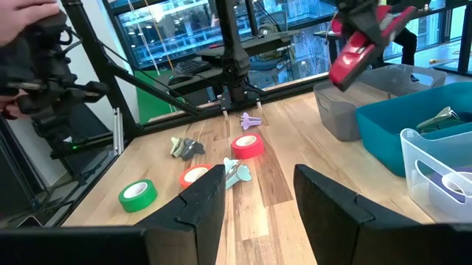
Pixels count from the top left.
**Question:** Would turning the camera to the right make the red stapler drift toward the edge of the frame?
**Answer:** no

**Question:** In a right-to-left scan of the image, is the red stapler met after or before the midpoint?
**Answer:** before

**Question:** Turn the image a quarter turn anticlockwise: which of the purple roll located at (446,185) or the red tape roll located at (248,144) is then nearer the right-hand edge?
**Answer:** the purple roll

**Question:** If the purple roll located at (446,185) were nudged slightly to the left in the image, would the gap between it and the red tape roll located at (248,144) in the photo shrink?
**Answer:** yes

**Question:** Of the statements the purple roll located at (446,185) is nearer or the red tape roll located at (248,144) is nearer, regarding closeness to the lens, which one is an error?
**Answer:** the red tape roll is nearer

**Question:** First claim: the red stapler is closer to the camera than the purple roll located at (446,185). Second claim: the purple roll located at (446,185) is closer to the camera than the red stapler. Which should be accepted, the second claim or the first claim?
**Answer:** the second claim

